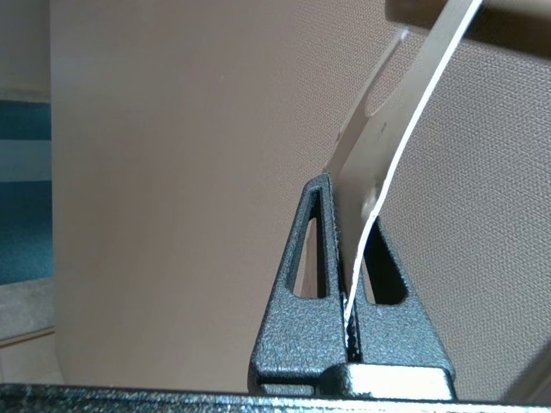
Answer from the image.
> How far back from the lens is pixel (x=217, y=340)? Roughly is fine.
Close to 0.35 meters.
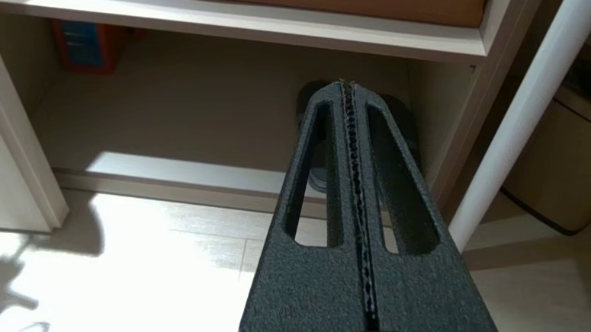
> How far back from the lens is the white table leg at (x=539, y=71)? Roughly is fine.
Close to 0.56 meters.
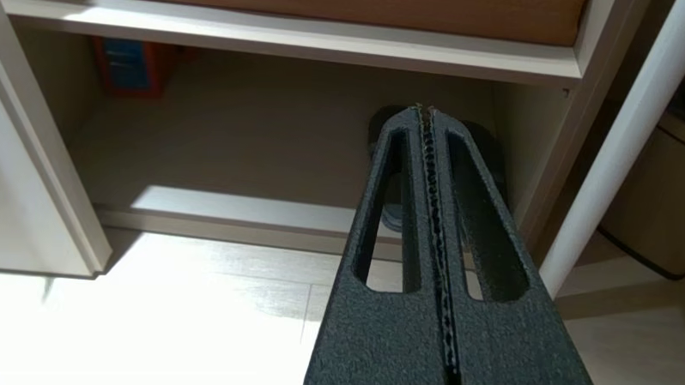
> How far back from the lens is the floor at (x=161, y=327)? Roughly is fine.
Close to 0.88 meters.
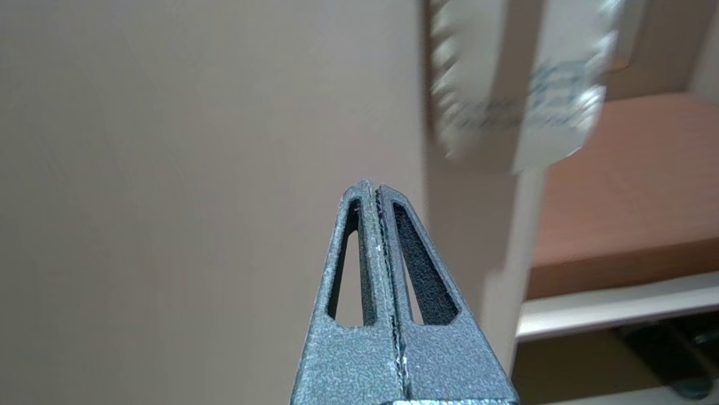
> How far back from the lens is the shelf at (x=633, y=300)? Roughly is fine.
Close to 0.71 meters.
